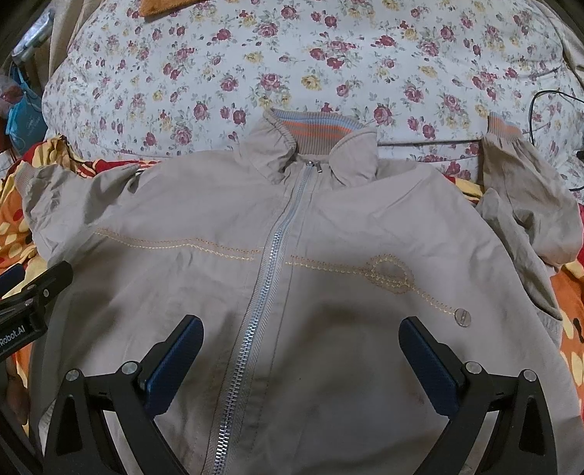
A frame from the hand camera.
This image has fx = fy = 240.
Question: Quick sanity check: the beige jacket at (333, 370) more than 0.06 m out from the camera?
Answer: Yes

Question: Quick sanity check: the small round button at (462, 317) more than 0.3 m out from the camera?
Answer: No

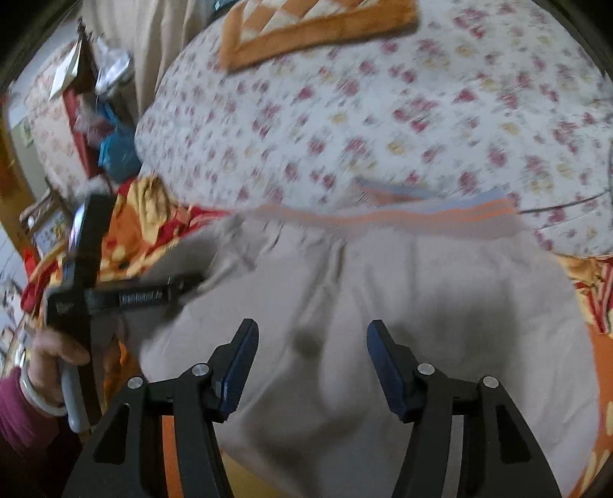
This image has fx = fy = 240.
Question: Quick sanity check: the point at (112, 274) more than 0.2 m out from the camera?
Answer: Yes

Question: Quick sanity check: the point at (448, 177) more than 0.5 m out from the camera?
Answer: No

